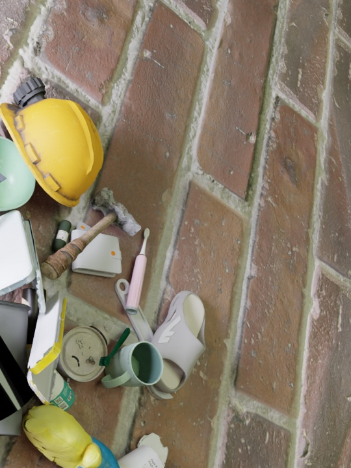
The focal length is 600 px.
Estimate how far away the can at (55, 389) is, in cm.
108.4
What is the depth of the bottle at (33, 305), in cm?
111.9
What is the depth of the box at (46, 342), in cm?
101.0
